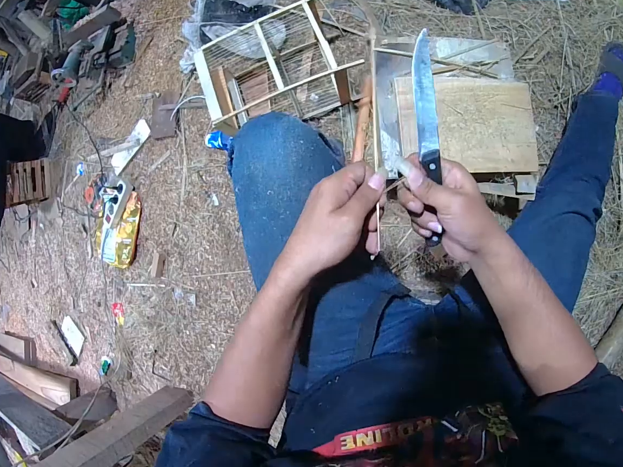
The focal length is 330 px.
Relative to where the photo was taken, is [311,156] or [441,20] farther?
[441,20]

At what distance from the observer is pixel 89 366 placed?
1147mm

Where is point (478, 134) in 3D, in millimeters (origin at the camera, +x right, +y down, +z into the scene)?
(315, -192, 559)

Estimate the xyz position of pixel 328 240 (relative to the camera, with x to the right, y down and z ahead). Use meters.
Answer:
(0.016, 0.006, 0.299)

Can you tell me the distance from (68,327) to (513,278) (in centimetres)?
166.7

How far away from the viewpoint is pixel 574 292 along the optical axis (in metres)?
0.436

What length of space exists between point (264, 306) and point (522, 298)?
0.889 feet

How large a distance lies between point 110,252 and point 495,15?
59.29 inches

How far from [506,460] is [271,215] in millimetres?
344

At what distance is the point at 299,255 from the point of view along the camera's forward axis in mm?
308

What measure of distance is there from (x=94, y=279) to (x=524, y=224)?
142.5 cm

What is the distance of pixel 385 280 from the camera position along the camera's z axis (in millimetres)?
449

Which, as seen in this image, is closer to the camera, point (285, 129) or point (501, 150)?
point (285, 129)

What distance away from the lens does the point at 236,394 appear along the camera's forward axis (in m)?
0.324

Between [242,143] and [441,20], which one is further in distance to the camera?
[441,20]

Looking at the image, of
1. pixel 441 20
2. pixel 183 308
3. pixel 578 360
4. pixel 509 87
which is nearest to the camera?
pixel 578 360

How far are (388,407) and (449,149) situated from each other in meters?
0.463

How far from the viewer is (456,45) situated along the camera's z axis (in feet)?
1.918

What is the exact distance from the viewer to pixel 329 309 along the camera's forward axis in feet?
1.345

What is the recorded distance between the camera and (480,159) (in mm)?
562

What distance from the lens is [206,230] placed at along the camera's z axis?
969mm

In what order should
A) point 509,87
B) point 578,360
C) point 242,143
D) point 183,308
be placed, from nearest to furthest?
point 578,360 < point 242,143 < point 509,87 < point 183,308

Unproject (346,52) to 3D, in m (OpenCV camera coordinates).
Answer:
(0.092, -0.514, 0.842)
